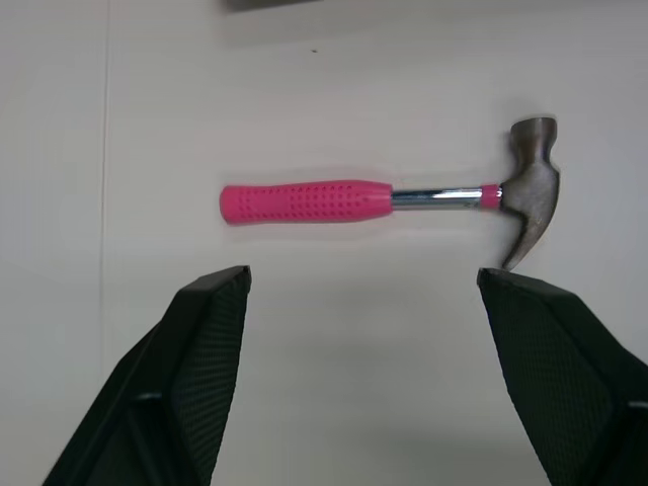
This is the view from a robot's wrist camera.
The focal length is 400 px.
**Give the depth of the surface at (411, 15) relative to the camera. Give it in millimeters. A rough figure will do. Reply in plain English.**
Depth: 211 mm.

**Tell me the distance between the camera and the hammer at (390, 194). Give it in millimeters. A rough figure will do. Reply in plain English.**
Roughly 211 mm from the viewpoint.

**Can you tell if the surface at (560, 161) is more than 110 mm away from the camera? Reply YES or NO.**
YES.

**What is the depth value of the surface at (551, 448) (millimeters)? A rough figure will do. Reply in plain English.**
Looks like 71 mm.

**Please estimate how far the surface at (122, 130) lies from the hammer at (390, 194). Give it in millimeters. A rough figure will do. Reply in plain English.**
Best guess: 194 mm.

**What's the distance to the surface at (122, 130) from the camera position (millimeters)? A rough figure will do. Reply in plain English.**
Approximately 274 mm.

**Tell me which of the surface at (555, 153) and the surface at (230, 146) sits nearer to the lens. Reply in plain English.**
The closer one is the surface at (555, 153).

